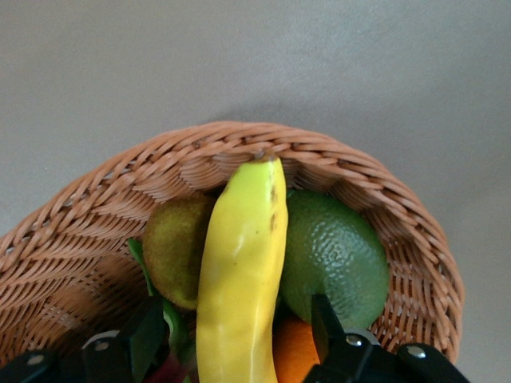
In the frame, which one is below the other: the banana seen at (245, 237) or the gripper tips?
The gripper tips
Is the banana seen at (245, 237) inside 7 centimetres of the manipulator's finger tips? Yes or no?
Yes
